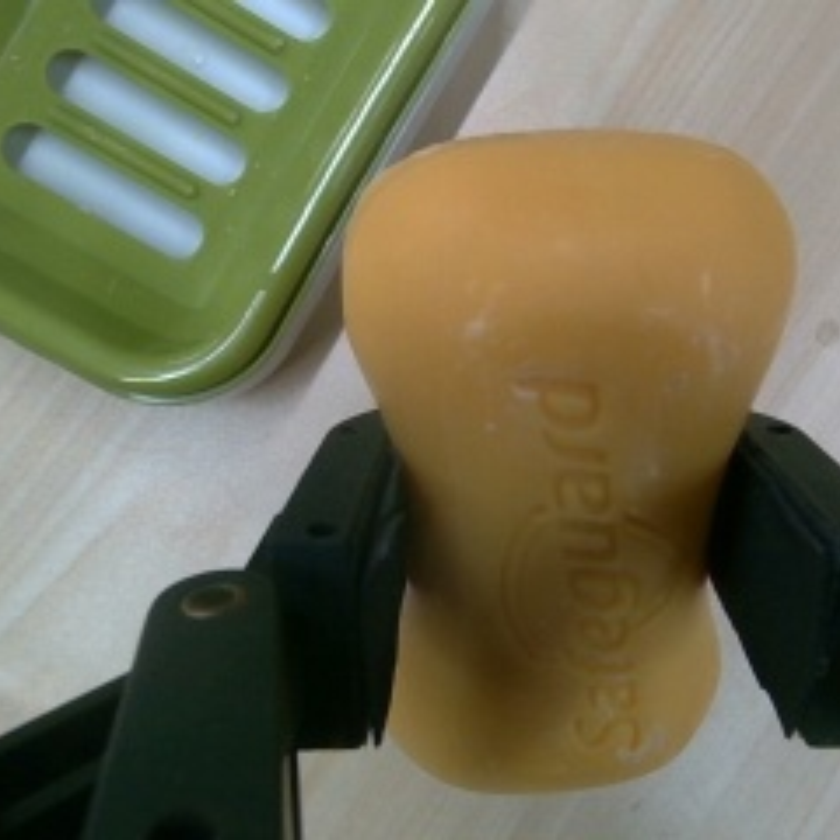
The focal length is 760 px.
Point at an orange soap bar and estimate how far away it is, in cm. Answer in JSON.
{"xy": [572, 257], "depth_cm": 7.0}
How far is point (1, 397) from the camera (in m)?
0.16
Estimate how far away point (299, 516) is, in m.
0.07
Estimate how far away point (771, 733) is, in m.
0.18
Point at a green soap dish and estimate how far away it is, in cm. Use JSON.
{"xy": [92, 162], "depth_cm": 15.4}
